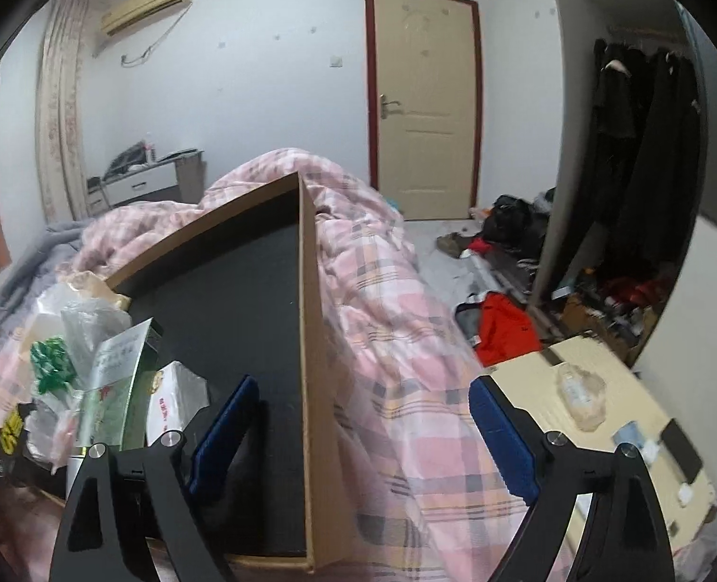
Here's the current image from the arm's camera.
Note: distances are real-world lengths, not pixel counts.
the spot at pixel (288, 393) ↔ the spot at pixel (186, 383) distance:
0.05 m
d(the spot at pixel (265, 388), the spot at pixel (219, 286)):
0.09 m
distance camera to the spot at pixel (515, 504):
0.14 m
